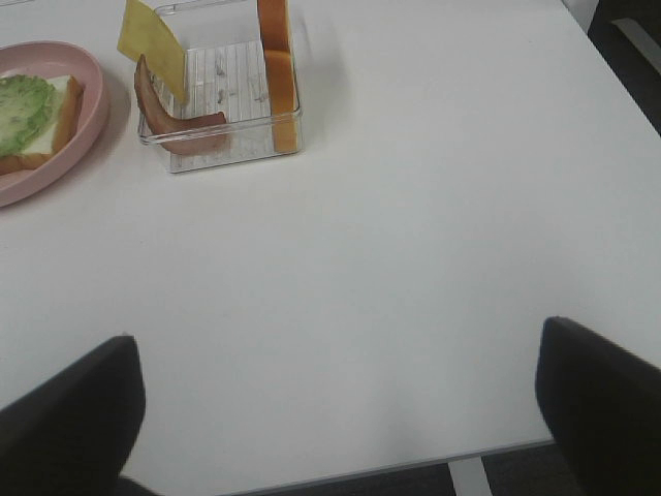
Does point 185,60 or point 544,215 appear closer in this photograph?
point 544,215

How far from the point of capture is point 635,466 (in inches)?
3.40

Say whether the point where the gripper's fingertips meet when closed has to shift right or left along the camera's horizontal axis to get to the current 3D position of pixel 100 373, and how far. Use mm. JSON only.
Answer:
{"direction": "left", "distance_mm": 44}

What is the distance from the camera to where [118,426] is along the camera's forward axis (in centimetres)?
10.7

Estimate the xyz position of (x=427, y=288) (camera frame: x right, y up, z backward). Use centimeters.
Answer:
(6.8, -4.2, -36.4)

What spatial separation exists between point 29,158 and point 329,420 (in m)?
0.344

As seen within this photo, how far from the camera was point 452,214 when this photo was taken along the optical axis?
39.9cm

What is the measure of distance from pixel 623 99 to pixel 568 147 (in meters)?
0.077

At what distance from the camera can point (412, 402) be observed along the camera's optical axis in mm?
321

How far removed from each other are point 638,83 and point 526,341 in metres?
1.618

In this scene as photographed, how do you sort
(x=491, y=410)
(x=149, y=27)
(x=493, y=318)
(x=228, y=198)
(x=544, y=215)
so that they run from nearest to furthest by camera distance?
(x=491, y=410) → (x=493, y=318) → (x=544, y=215) → (x=228, y=198) → (x=149, y=27)

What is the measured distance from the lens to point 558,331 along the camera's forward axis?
0.361 feet

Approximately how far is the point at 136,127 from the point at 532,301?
0.378 m

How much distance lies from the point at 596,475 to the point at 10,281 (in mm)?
427

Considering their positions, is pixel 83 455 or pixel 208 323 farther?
pixel 208 323

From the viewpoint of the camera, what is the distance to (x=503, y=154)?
42.8 cm

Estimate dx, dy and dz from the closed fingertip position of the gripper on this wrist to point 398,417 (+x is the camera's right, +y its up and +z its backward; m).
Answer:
(0.041, -0.084, -0.196)

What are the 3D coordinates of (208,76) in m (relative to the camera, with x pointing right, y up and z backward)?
(-0.124, 0.154, -0.524)

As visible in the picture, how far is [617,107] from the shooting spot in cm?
44.4

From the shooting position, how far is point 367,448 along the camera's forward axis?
1.013 feet

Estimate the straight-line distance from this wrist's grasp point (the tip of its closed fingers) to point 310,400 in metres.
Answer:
0.222

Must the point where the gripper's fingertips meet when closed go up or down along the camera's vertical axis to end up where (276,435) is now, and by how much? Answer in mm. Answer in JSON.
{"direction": "down", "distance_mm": 95}

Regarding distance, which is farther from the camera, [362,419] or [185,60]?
[185,60]

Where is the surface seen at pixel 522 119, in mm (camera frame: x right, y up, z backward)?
(165, 95, -448)

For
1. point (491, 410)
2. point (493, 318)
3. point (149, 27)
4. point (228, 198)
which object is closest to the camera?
point (491, 410)

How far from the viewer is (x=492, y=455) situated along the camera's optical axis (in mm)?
303

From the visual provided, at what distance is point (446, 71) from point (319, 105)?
0.412 ft
